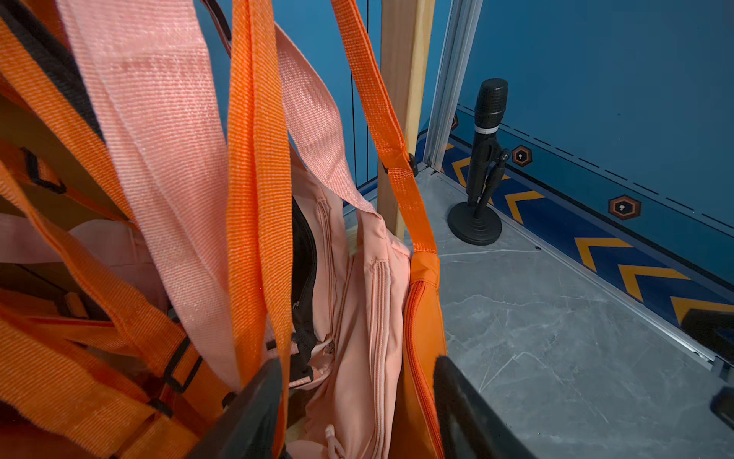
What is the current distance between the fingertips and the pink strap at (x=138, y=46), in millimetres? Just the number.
136
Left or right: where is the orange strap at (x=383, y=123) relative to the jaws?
right
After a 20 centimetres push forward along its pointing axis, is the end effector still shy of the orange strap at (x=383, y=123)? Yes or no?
no
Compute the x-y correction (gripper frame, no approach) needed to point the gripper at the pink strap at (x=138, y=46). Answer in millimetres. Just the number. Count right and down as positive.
-79, -100
